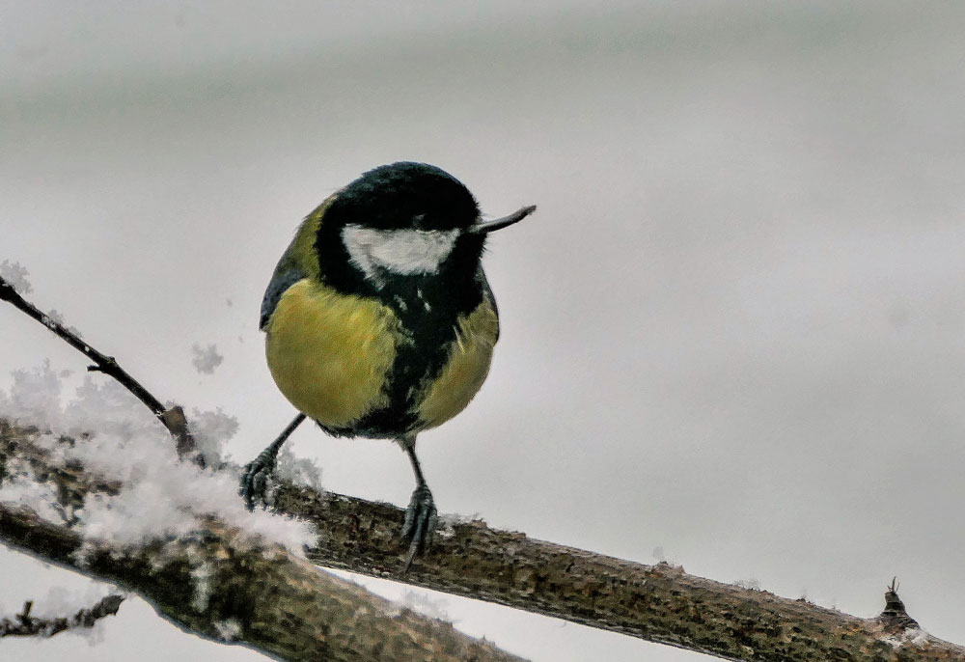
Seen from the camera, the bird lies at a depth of 33 cm.
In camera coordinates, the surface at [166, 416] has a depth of 30 cm.
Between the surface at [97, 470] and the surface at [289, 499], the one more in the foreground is the surface at [97, 470].
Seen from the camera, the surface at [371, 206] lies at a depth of 33 cm.
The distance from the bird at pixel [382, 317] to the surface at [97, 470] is 8 cm.
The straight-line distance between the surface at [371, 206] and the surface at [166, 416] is 7 cm.
